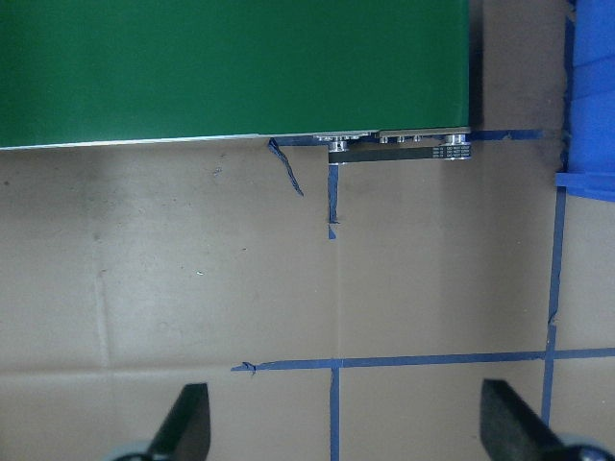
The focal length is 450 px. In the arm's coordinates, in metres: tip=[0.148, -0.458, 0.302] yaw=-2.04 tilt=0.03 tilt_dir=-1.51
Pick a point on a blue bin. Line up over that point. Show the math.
Blue bin: pixel (590, 177)
Going straight down, the gripper lands at: (313, 258)
Offset right in the picture ≈ 0.252 m
Offset up in the picture ≈ 0.077 m
Picture right, in the arm's axes = (cos(yaw), sin(yaw)) = (cos(-2.04), sin(-2.04)) = (-0.452, -0.892)
Picture up, in the arm's axes = (-sin(yaw), cos(yaw)) = (0.892, -0.452)
Move = offset right * picture right + offset up * picture up = 0.252 * (-0.452, -0.892) + 0.077 * (0.892, -0.452) = (-0.045, -0.260) m
New position = tip + move = (0.148, -0.458) + (-0.045, -0.260) = (0.103, -0.718) m
Length of the move = sqrt((-0.045)^2 + (-0.260)^2) = 0.264 m
Lined up to begin with (within 0.02 m)? 0.264 >= 0.02, so no
